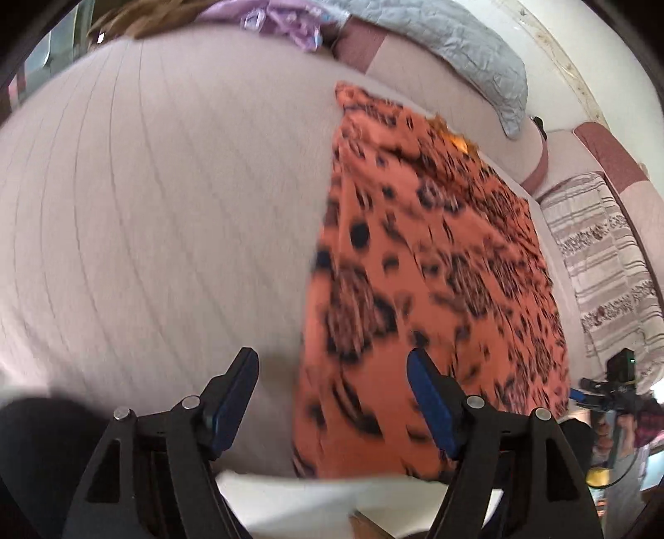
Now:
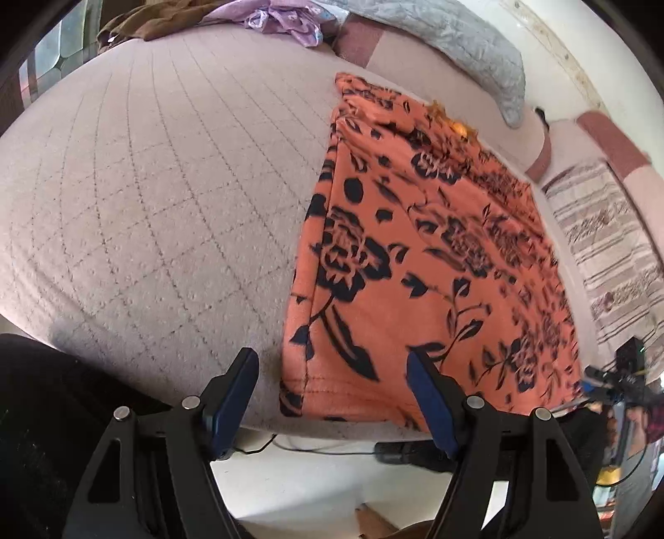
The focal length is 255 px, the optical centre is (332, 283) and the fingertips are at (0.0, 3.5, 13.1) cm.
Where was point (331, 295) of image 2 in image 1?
[341, 365]
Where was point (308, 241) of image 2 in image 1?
[314, 300]
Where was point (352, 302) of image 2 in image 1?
[361, 369]
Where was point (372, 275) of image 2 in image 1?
[378, 330]
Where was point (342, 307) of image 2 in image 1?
[351, 376]
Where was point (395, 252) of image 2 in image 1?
[400, 301]
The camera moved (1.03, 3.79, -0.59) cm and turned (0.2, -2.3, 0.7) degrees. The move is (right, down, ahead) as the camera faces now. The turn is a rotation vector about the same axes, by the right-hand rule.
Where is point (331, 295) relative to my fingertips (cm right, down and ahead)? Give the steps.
Match in image 1: (341, 365)
Lens distortion: small
With the camera's turn undone = (341, 365) rotated by (-0.2, 2.3, -0.7) degrees = (352, 366)
Shift in y = 366 - 295 = 71 px
Pixels from centre = 366 - 283 = 83 px
Depth = (focal length * move down - pixels from centre * move ahead) / shift = (255 * 3.79 - 83 * (-0.59)) / 71 = (966.45 - (-48.97)) / 71 = 1015.42 / 71 = 14.3 cm
Right of the camera = (x - centre x) * depth / focal length = (331 - 332) * 14.3 / 255 = -0.1 cm
Down from the camera = (y - centre y) * depth / focal length = (295 - 283) * 14.3 / 255 = 0.7 cm
Offset = (right, down, depth) - fingertips = (-0.1, 0.7, 14.3) - (0.0, 3.5, 13.1) = (-0.1, -2.8, 1.2) cm
Between the fingers? no
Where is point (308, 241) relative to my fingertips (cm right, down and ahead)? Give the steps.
Match in image 1: (314, 300)
Lens distortion: small
With the camera's turn undone = (314, 300) rotated by (-0.2, 2.3, -0.7) degrees = (324, 301)
Shift in y = 301 - 241 = 60 px
Pixels from centre = 301 - 283 = 18 px
Depth = (focal length * move down - pixels from centre * move ahead) / shift = (255 * 3.79 - 18 * (-0.59)) / 60 = (966.45 - (-10.62)) / 60 = 977.07 / 60 = 16.3 cm
Right of the camera = (x - centre x) * depth / focal length = (308 - 332) * 16.3 / 255 = -1.5 cm
Down from the camera = (y - centre y) * depth / focal length = (241 - 283) * 16.3 / 255 = -2.7 cm
Offset = (right, down, depth) - fingertips = (-1.5, -2.7, 16.3) - (0.0, 3.5, 13.1) = (-1.5, -6.2, 3.2) cm
Between the fingers? no
